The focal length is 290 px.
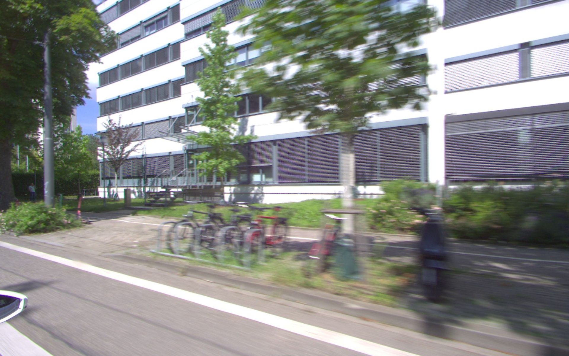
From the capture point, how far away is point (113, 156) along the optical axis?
81.0 ft

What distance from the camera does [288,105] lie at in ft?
14.2

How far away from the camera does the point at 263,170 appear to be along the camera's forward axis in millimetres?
18753

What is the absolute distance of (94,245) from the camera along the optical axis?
7659mm

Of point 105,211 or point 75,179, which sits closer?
point 105,211

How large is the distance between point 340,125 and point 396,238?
440 cm

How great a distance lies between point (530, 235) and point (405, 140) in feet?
26.8

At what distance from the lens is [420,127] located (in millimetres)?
13509

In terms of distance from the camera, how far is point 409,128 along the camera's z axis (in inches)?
540

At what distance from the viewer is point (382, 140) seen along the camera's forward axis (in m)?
14.6

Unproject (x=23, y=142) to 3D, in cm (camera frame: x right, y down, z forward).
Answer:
(-1036, -156, 1151)

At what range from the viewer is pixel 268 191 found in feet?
59.2

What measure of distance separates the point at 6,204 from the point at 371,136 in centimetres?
1688

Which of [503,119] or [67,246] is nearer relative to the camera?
[67,246]

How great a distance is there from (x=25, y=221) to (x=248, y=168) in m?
11.4

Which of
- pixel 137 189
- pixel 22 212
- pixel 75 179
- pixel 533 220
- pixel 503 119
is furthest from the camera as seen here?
pixel 75 179

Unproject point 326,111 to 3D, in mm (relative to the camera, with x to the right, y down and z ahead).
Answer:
(719, -1208, 5053)

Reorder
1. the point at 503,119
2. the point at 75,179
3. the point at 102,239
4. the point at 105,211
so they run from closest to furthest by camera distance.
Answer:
the point at 102,239 < the point at 503,119 < the point at 105,211 < the point at 75,179

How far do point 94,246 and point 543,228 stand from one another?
10.5 m

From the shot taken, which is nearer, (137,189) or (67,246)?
(67,246)

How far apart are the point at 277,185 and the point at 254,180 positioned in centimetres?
204

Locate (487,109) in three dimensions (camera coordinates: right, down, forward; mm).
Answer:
(9377, -3284, 13497)

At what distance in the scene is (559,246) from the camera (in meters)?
6.22
